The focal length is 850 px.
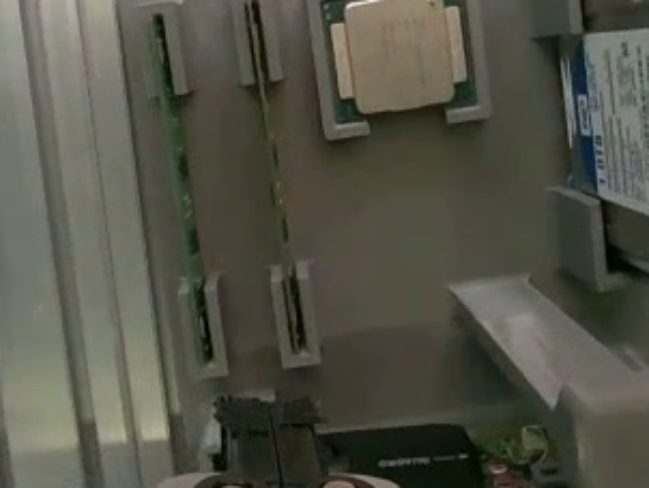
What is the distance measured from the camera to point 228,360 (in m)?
0.353

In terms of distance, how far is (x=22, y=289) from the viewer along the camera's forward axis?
0.348 m

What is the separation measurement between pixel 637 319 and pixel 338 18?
0.174 metres

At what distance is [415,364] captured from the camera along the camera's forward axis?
0.360m

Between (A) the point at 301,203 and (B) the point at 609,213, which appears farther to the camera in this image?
(A) the point at 301,203

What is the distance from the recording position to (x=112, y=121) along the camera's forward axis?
0.338m

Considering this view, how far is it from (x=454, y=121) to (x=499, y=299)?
0.231 ft

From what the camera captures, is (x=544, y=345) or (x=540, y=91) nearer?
(x=544, y=345)

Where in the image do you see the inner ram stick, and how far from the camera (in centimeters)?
(273, 170), 33.6 centimeters

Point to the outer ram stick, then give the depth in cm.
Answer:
(181, 192), 32.2 cm

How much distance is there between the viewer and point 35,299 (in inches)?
13.76

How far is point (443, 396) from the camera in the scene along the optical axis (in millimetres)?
364

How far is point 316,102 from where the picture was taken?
0.336 m

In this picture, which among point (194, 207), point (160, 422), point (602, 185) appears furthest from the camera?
point (160, 422)

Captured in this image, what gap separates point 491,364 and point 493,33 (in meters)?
0.135

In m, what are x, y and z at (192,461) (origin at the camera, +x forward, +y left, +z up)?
(0.367, 0.057, -0.092)

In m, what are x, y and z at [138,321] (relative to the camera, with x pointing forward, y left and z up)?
(0.354, 0.078, -0.032)

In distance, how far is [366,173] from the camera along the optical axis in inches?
13.52

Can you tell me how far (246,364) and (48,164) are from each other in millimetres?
117
